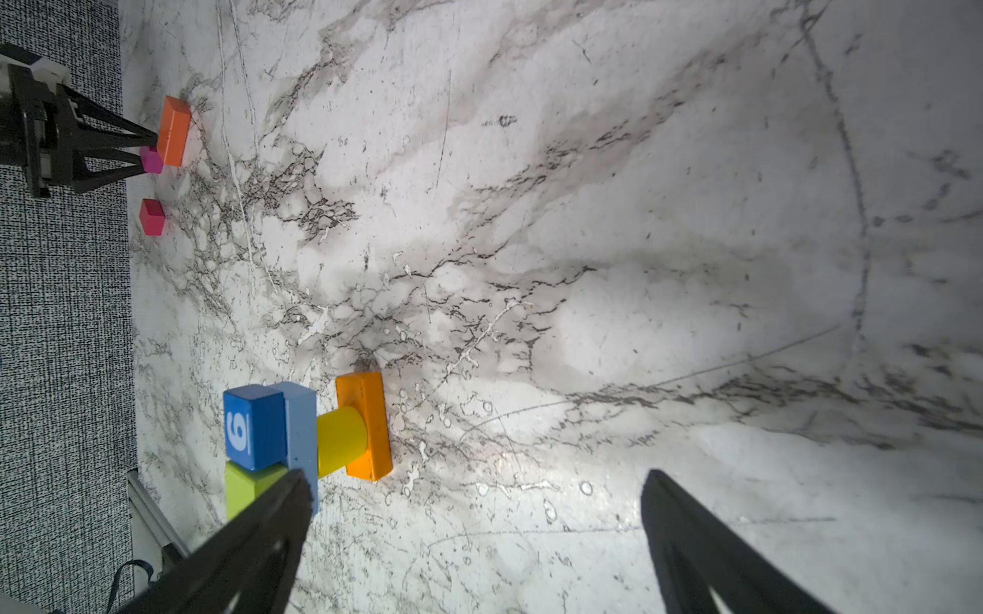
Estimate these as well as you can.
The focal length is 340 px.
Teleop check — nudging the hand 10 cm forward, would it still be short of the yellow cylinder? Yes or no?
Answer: No
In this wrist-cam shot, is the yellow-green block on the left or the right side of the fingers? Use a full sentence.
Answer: Horizontally, the yellow-green block is offset from the gripper to the left.
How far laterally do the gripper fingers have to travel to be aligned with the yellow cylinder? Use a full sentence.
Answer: The side-to-side move that centers the gripper on the yellow cylinder is 7.2 cm left.
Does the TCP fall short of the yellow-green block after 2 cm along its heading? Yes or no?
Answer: Yes
